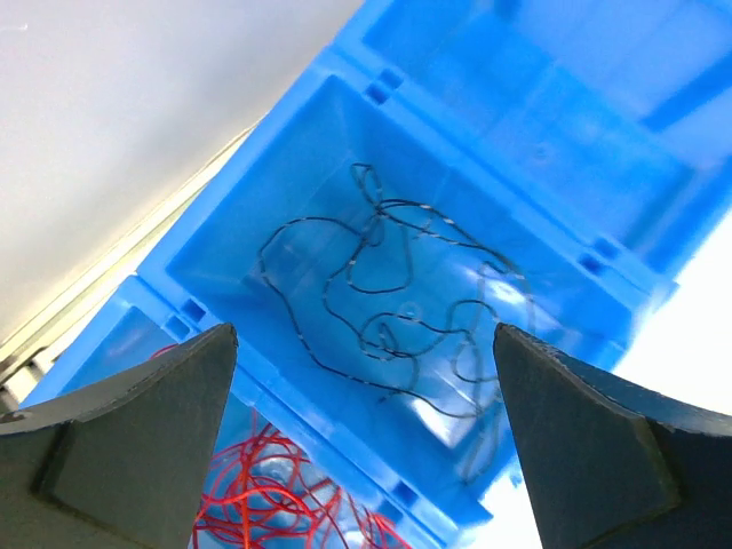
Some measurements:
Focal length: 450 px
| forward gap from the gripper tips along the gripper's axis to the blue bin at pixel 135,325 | 4.9cm |
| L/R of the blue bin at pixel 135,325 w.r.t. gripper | Left |
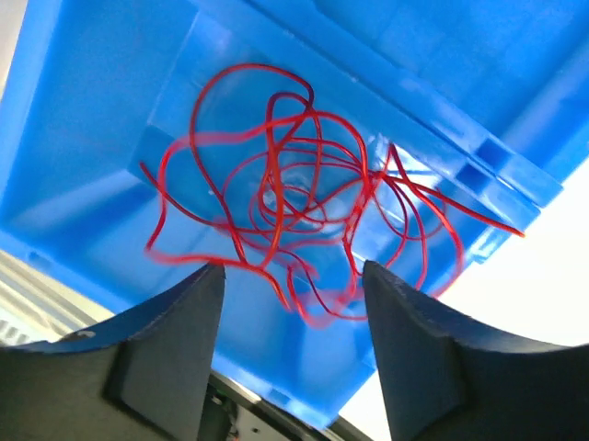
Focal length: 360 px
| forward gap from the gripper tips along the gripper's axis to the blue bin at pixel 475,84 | 12.5cm |
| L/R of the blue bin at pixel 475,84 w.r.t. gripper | Right |
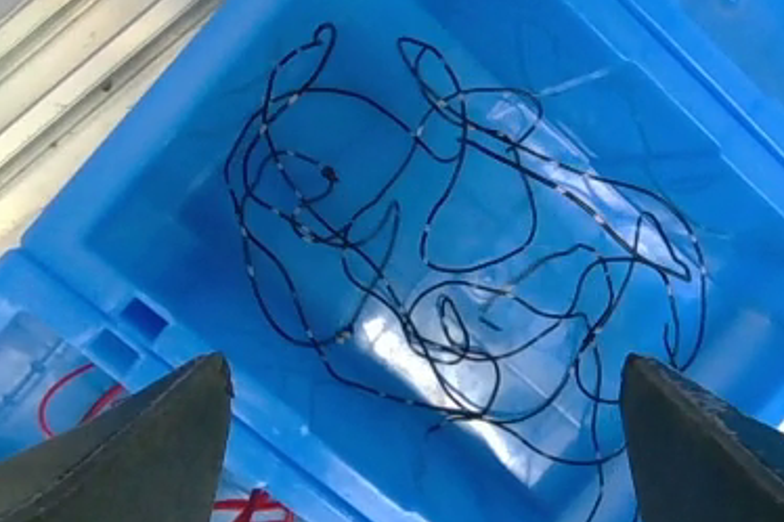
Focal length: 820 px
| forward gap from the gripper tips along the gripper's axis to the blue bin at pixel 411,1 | 19.8cm |
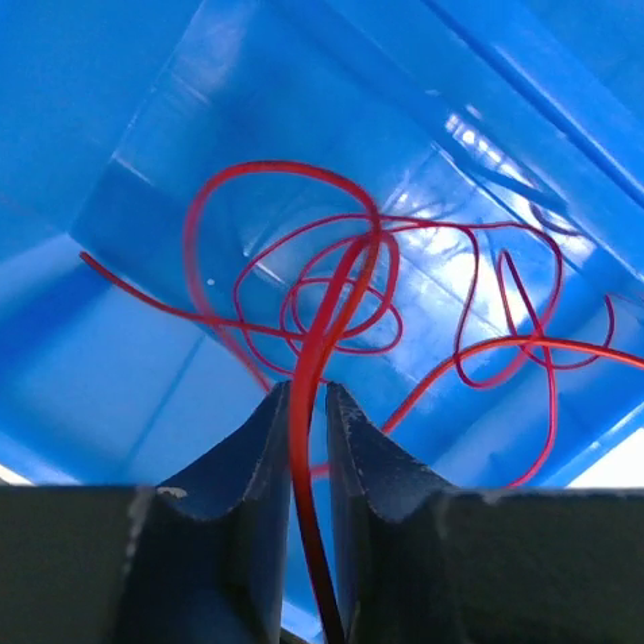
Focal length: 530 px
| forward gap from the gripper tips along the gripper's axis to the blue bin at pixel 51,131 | 6.4cm |
